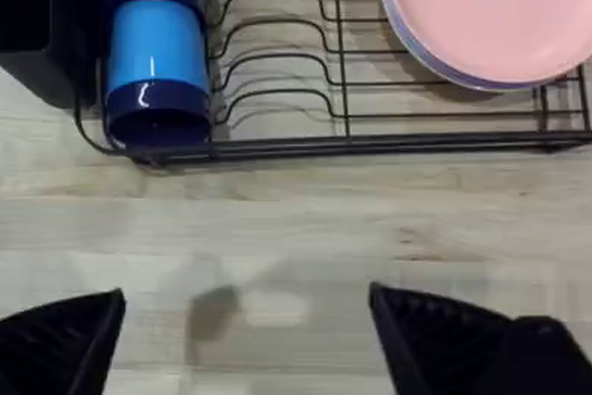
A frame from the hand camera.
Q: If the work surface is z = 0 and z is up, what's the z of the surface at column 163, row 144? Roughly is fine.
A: 4 cm
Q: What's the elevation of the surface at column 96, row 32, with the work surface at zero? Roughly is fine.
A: 7 cm
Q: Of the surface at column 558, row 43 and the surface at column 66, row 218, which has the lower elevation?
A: The surface at column 66, row 218
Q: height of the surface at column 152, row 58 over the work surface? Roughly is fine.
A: 9 cm
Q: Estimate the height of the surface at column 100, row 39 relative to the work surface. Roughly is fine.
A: 7 cm
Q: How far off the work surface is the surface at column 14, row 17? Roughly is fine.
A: 9 cm
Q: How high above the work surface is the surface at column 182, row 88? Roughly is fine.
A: 9 cm
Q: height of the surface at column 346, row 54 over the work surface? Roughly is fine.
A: 0 cm
